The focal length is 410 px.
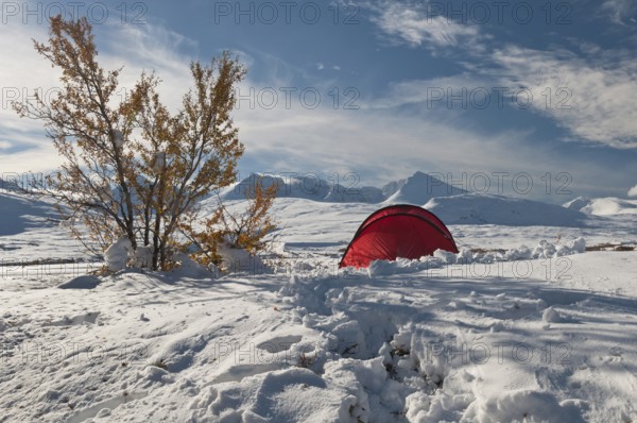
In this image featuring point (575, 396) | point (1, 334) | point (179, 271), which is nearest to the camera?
point (575, 396)

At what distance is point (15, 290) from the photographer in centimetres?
963

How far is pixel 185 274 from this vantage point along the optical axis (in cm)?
1094

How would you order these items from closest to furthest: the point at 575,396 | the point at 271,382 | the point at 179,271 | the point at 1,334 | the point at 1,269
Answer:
the point at 575,396 → the point at 271,382 → the point at 1,334 → the point at 179,271 → the point at 1,269

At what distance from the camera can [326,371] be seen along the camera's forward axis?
177 inches

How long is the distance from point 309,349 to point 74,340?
3627mm

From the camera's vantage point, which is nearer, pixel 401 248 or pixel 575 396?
pixel 575 396

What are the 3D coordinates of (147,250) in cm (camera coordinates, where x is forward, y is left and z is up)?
(1223, 510, -115)

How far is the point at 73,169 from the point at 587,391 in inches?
535

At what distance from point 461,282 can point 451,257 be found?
8.97 feet

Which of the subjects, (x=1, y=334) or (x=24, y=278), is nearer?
(x=1, y=334)

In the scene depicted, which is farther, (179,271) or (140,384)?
(179,271)

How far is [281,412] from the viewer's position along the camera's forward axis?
388cm

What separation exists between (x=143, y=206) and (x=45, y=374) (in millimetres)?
7878

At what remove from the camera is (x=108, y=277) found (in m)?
10.2

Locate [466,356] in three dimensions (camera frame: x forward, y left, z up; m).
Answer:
(4.43, -1.59, -1.56)

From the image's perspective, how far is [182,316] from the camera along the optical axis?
6.38 m

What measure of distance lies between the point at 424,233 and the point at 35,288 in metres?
10.5

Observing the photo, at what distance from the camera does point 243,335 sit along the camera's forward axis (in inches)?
214

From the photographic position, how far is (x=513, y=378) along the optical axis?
12.7ft

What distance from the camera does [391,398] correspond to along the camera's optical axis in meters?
4.25

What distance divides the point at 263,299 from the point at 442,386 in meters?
3.47

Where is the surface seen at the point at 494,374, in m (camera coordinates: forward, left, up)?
(4.00, -1.71, -1.58)
